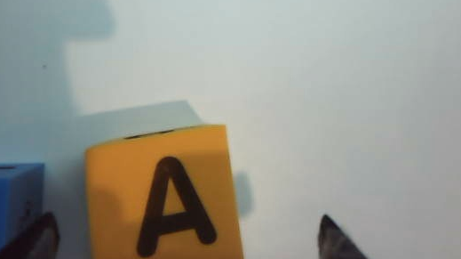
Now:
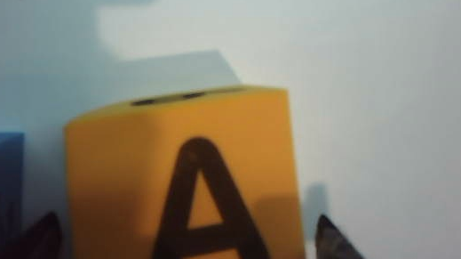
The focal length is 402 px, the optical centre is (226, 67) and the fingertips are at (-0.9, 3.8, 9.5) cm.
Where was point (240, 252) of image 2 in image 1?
[197, 230]
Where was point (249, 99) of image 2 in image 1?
[201, 131]
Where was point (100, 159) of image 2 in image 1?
[107, 171]
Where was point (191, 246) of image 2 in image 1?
[165, 227]
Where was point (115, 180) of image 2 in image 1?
[116, 184]
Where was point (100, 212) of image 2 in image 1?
[107, 205]
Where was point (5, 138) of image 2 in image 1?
[34, 166]
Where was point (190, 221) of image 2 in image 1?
[164, 210]
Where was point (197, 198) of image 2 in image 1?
[169, 196]
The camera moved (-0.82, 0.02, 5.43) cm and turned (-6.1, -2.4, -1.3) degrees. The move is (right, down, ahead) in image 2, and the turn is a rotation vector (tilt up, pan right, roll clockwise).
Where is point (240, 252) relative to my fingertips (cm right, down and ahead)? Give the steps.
In image 1: (197, 230)
Lens distortion: small
Without the rotation = (197, 230) rotated by (6.1, 2.4, 1.3) degrees = (212, 181)
Disparity in y = 181 - 252 = -71 px
Pixels from centre = 181 - 67 = 114 px
Depth = (focal length × move down - pixels from centre × move ahead) / disparity = (402 × 0.02 - 114 × 5.43) / (-71) = (8.04 - 619.02) / (-71) = -610.98 / (-71) = 8.6 cm
Right of the camera = (x - centre x) × depth / focal length = (240 - 226) × 8.6 / 402 = 0.3 cm
Down from the camera = (y - centre y) × depth / focal length = (252 - 67) × 8.6 / 402 = 4.0 cm
From the fingertips = (right, down, depth) - fingertips = (0.3, 4.0, 8.6) - (-0.9, 3.8, 9.5) = (1.2, 0.2, -0.9) cm
Between the fingers? yes
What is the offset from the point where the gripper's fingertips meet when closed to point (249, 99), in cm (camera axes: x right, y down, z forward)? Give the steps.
In image 1: (201, 131)
Lens distortion: small
Without the rotation = (201, 131) rotated by (6.1, 2.4, 1.3) degrees = (217, 87)
Disparity in x = 217 - 249 = -32 px
Pixels from centre = 217 - 226 = -9 px
Depth = (focal length × move right - pixels from centre × move ahead) / disparity = (402 × (-0.82) - (-9) × 5.43) / (-32) = (-329.64 - (-48.87)) / (-32) = -280.77 / (-32) = 8.8 cm
Right of the camera = (x - centre x) × depth / focal length = (249 - 226) × 8.8 / 402 = 0.5 cm
Down from the camera = (y - centre y) × depth / focal length = (99 - 67) × 8.8 / 402 = 0.7 cm
From the fingertips = (right, down, depth) - fingertips = (0.5, 0.7, 8.8) - (-0.9, 3.8, 9.5) = (1.4, -3.1, -0.7) cm
Between the fingers? no
